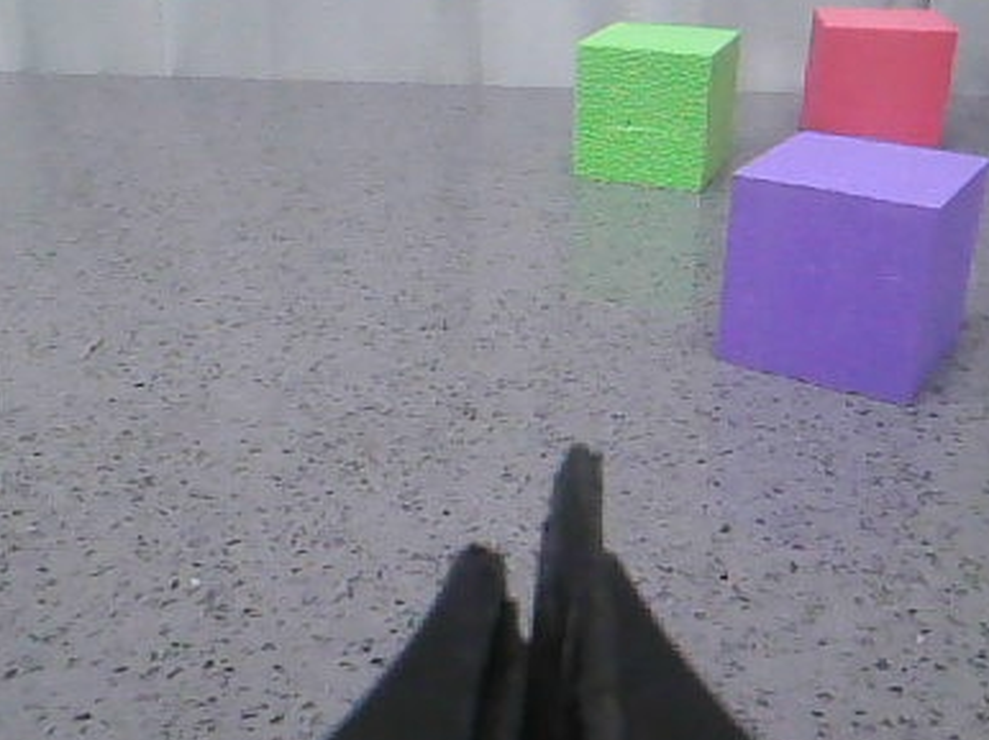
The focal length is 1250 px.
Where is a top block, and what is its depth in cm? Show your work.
Position in the image: (882, 60)
Edges: (807, 62), (952, 81)
Apparent size = √((952 − 807)² + (81 − 62)²) = 146 px
Real size ≈ 6.8 cm
Depth = focal length × real size / apparent size = 1250 × 6.8 / 146 = 58.2 cm
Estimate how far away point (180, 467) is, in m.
0.32
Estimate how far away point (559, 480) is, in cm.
13.4
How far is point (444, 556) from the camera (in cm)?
28.5
